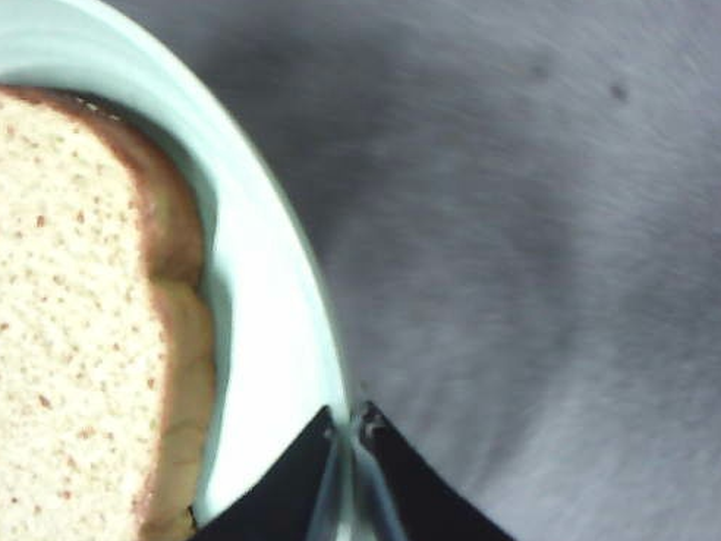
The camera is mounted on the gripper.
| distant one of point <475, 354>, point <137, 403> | point <475, 354> |
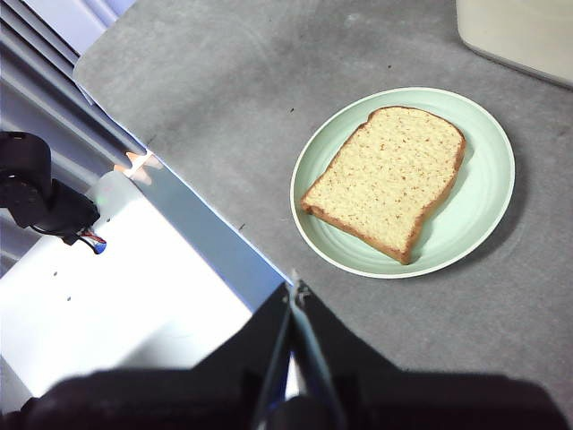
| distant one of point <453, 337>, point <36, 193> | point <36, 193> |
